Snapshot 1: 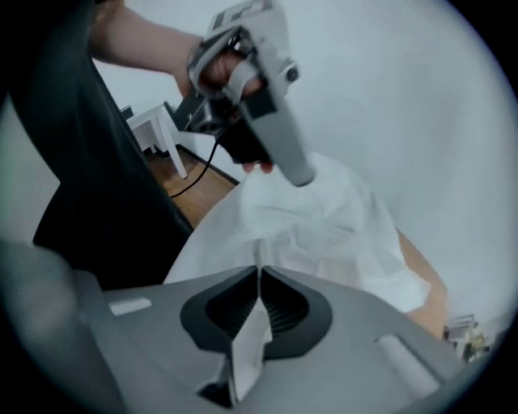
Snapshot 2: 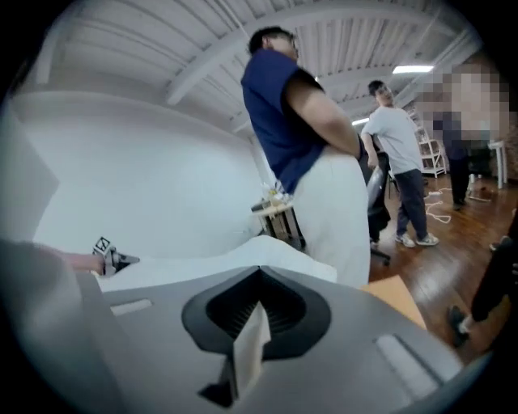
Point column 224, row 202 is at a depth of 207.6 cm.
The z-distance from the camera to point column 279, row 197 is 163.7 cm.
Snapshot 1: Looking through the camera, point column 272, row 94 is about 6.6 cm away.
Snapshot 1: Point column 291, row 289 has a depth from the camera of 7.3 cm.
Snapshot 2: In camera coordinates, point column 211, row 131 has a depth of 219.2 cm.
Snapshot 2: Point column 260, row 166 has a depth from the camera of 400.3 cm.
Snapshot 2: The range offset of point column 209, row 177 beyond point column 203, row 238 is 37.5 cm.
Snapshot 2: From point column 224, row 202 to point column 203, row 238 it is 77.7 cm.
